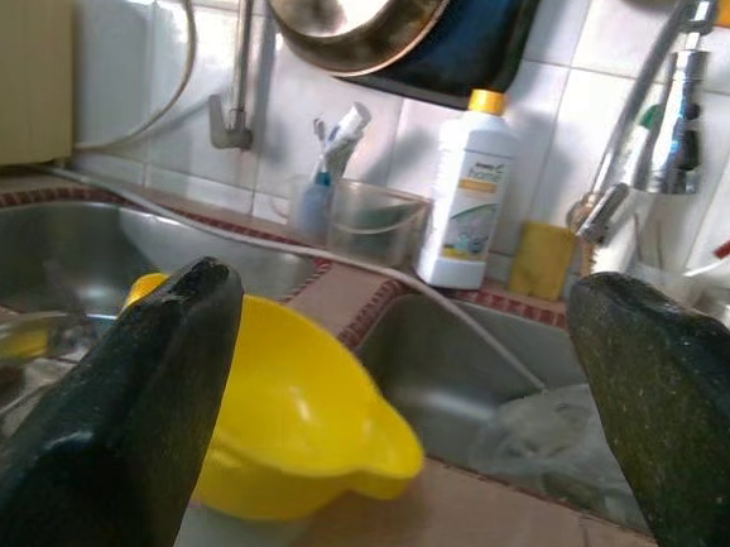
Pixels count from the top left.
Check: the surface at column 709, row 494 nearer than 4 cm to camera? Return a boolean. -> false
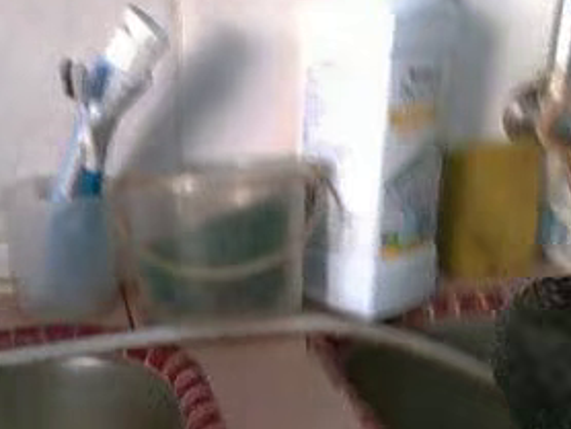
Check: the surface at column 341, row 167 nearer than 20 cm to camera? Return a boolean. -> false
